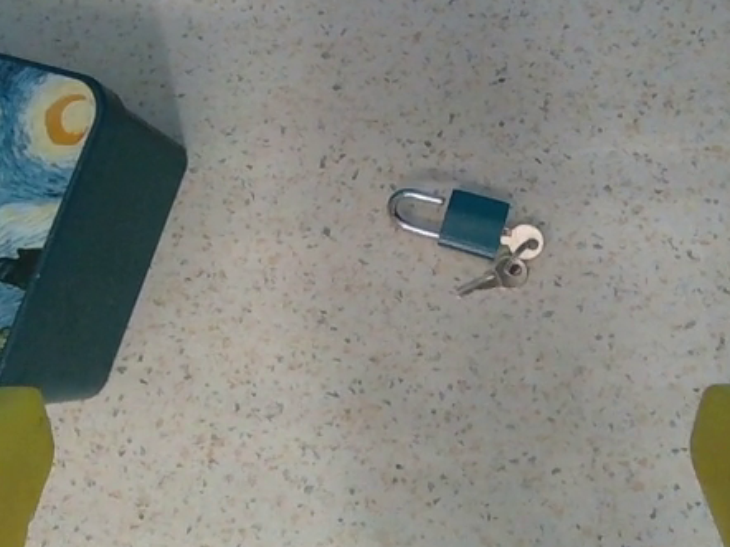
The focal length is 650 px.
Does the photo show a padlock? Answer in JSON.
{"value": true}
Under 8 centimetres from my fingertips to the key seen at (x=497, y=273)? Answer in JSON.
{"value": false}
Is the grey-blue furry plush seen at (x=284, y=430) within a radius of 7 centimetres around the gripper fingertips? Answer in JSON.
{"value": null}
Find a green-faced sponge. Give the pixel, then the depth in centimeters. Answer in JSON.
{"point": null, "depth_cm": null}
